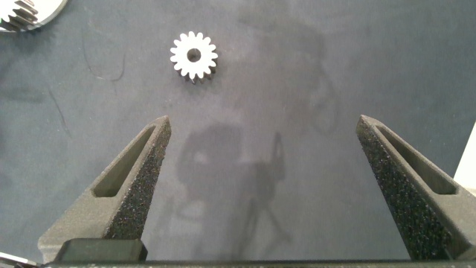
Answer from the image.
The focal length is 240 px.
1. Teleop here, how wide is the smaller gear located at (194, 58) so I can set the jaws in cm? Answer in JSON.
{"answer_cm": 4.8}
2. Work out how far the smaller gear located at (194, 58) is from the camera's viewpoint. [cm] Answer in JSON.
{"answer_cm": 27.9}
